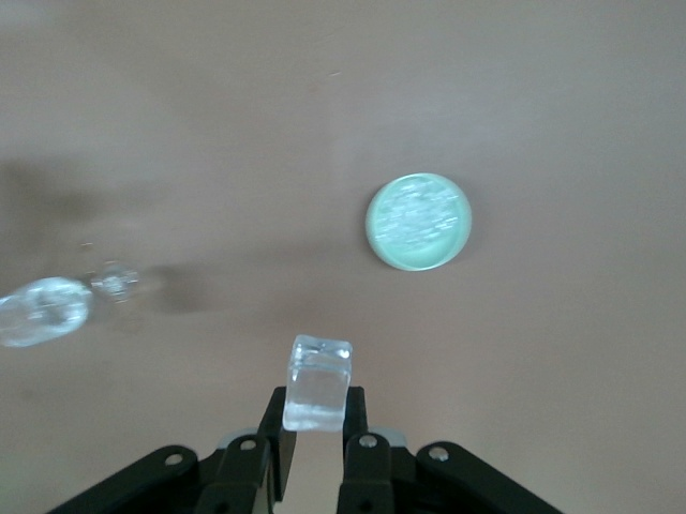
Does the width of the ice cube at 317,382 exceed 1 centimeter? yes
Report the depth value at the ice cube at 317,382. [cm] The ice cube at 317,382 sits about 14.2 centimeters away.
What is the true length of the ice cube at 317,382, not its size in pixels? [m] It's about 0.031 meters long.
